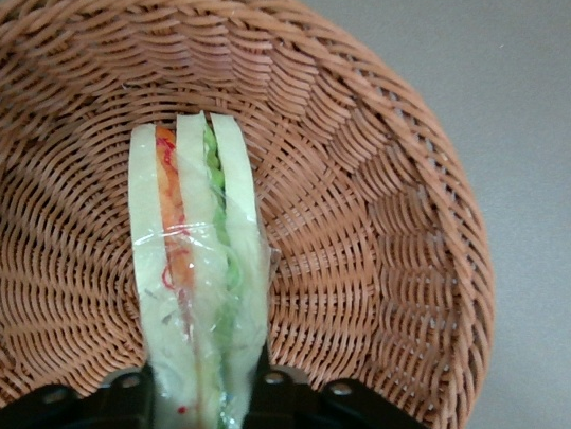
Say the depth of point <278, 46>.
[A] 16.6 cm
[B] 4.6 cm
[C] 8.7 cm
A
From where the camera stands, is point <154, 268> or point <500, 193> closer?
[A] point <154, 268>
[B] point <500, 193>
A
Compute the depth of point <522, 288> in camera coordinates.
[A] 23.5 cm
[B] 48.4 cm
A
Could you check if point <17, 155> is closer to the camera than 32 cm?
[A] Yes
[B] No
A
Point <534, 343> to point <500, 193>, how far?
[A] 9.1 cm
[B] 6.0 cm
[C] 2.6 cm
[D] 3.9 cm
A
Report the depth value at point <502, 342>.
[A] 24.0 cm
[B] 36.9 cm
A
Tell me the distance from the viewpoint to point <534, 343>.
[A] 14.5 cm
[B] 8.8 cm
[C] 24.0 cm
C
